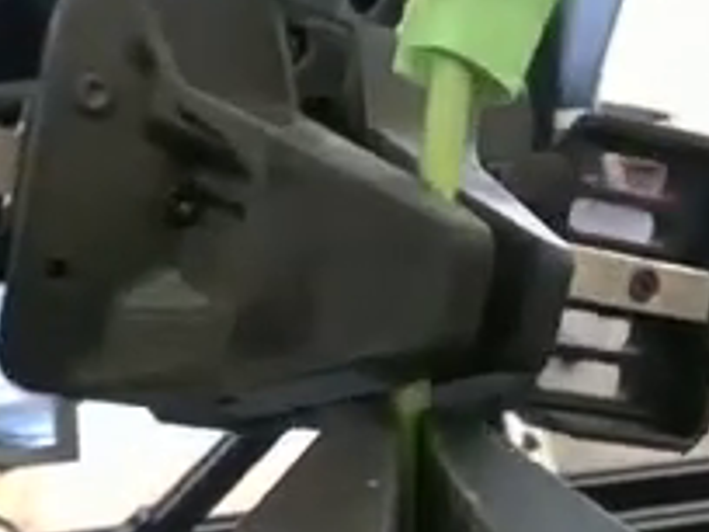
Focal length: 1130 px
Question: Guess how far pixel (686, 95) is from the lens. Answer in mm.
Answer: 4304 mm

Question: Any idea how far pixel (443, 474) is from pixel (606, 495)? Answer in mm.
Answer: 643 mm

Question: Tell me if pixel (439, 300) is farther away than pixel (276, 116).
Answer: no

